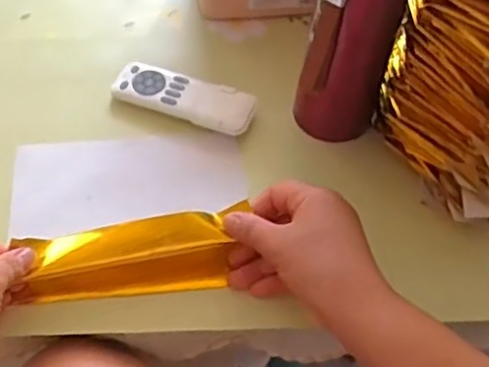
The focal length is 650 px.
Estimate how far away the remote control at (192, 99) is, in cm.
57.4
